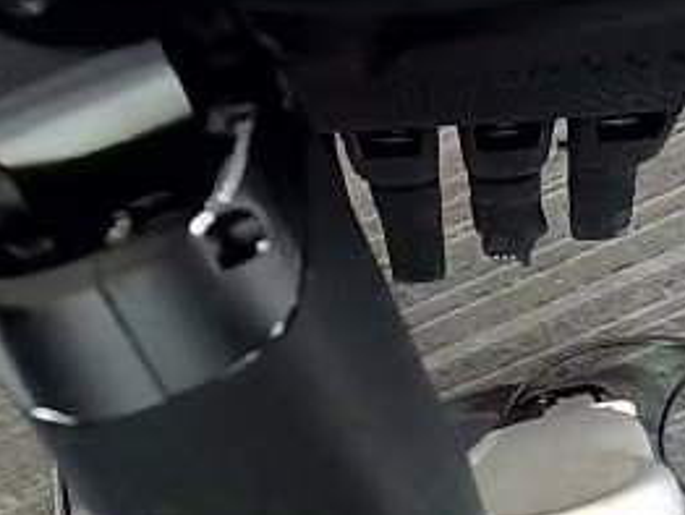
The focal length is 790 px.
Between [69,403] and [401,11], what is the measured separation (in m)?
0.04

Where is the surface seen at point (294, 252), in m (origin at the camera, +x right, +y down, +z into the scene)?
(-0.004, 0.000, 0.070)

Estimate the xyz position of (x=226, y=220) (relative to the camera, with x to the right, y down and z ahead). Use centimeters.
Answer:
(-0.9, -0.3, 6.5)

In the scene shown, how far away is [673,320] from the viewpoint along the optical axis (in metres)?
0.57

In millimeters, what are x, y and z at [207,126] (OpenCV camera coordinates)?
(-11, -10, 66)

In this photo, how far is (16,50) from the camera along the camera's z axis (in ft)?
0.21

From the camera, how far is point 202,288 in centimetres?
6.5

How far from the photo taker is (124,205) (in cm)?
6.9

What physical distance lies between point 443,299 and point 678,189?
0.648 ft

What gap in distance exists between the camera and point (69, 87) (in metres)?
0.07

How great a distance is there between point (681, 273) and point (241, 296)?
0.57 m

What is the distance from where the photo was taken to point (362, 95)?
0.233ft

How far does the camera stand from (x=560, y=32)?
0.06 metres

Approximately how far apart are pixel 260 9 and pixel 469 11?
0.049ft

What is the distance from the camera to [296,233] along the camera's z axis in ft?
0.23

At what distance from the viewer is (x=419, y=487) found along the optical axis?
0.279 ft
